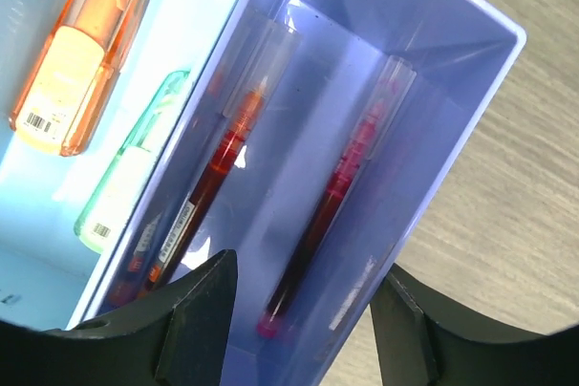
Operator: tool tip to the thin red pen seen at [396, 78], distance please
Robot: The gap is 9.4cm.
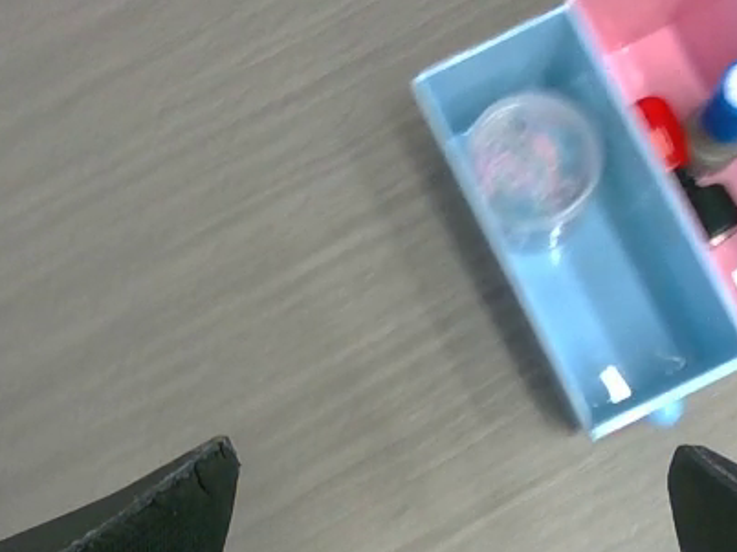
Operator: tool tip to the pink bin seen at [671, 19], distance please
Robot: The gap is 30.1cm.
